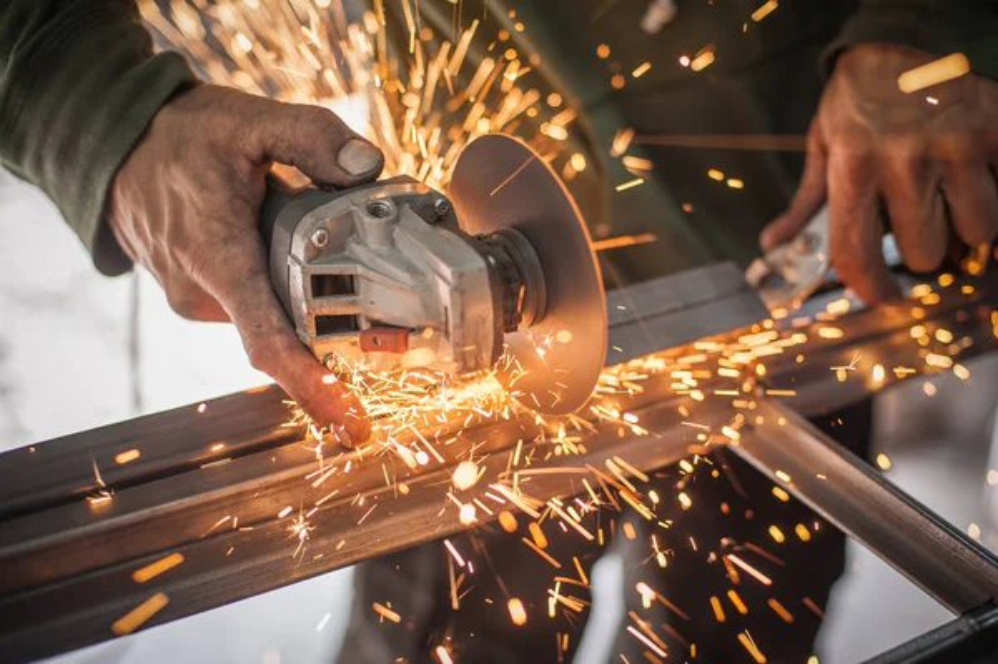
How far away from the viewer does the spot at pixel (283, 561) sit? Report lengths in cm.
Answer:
51.1 centimeters
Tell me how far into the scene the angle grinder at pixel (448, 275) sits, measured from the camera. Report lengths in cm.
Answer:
48.3 centimeters
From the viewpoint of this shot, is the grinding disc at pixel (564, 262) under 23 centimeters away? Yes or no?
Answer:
no
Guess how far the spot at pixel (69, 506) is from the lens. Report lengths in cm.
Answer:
52.9 centimeters
